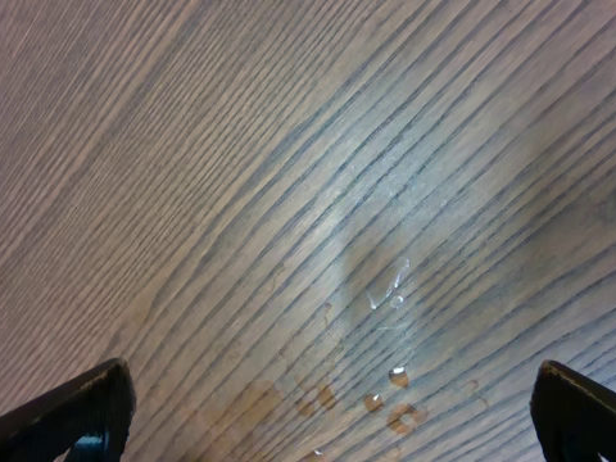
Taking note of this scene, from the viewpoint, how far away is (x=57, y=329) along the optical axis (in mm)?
275

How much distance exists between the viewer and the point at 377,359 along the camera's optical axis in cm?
20.0

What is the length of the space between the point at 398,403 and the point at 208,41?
205 millimetres

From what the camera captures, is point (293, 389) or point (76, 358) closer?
point (293, 389)

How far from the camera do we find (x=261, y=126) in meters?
0.211

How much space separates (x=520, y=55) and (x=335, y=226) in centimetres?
10.8

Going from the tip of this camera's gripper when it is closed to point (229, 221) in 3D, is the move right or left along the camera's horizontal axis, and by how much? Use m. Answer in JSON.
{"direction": "left", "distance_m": 0.046}

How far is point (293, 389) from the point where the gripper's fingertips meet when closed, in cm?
13.3

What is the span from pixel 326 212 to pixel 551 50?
11.7cm

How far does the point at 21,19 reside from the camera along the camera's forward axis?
0.857ft

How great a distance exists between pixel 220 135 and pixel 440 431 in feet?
0.599

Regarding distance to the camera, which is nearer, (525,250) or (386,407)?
(525,250)

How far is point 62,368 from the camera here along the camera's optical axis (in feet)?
0.909

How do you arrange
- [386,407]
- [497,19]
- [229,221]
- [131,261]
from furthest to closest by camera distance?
[131,261], [229,221], [386,407], [497,19]

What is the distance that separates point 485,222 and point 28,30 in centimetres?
28.6

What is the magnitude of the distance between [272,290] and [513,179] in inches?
4.98

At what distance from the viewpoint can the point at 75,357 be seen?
272 mm

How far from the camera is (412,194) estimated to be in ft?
0.613

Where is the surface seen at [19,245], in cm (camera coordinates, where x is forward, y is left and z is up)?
(28.0, 18.7, -1.0)

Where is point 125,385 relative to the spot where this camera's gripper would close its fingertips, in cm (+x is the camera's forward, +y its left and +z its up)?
(0.1, 4.6, 0.0)

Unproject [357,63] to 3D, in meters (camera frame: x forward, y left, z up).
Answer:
(0.190, -0.023, 0.077)

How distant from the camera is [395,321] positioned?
195 mm

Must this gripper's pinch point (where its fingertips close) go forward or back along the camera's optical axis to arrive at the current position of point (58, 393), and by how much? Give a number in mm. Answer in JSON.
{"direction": "back", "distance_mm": 18}

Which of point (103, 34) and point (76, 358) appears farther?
point (76, 358)

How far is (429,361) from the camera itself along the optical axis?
0.191 meters

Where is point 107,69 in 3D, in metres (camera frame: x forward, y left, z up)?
(0.242, 0.114, 0.092)

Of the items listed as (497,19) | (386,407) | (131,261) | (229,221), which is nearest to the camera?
(497,19)
